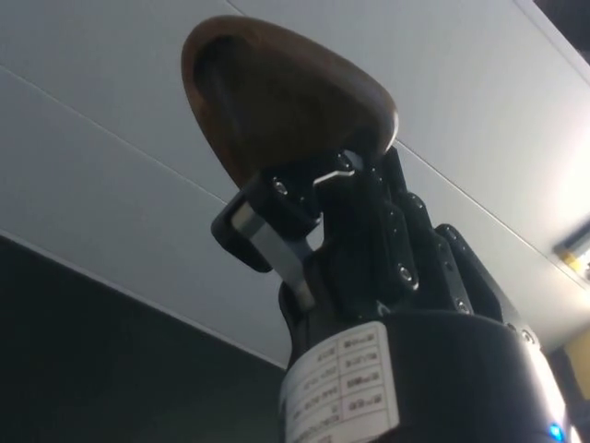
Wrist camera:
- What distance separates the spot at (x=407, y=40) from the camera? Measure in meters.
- 1.16 metres.
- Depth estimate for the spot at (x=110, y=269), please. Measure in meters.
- 1.45 metres.
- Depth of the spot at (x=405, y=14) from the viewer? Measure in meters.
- 1.13 metres.
